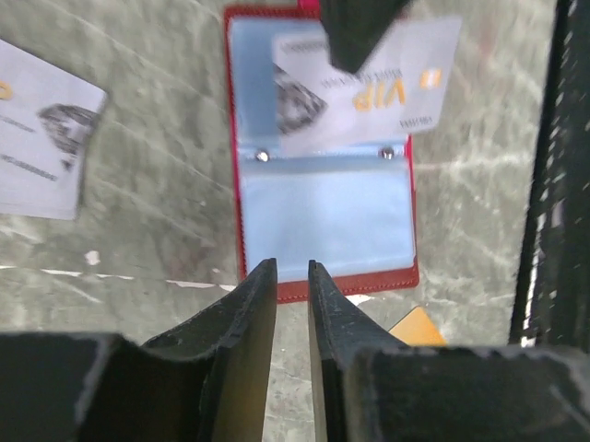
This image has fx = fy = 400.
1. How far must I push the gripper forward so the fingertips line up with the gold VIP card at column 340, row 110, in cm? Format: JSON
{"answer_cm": 6.8}
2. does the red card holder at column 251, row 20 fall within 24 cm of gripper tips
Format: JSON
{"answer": true}
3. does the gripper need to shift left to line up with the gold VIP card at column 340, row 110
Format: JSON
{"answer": false}
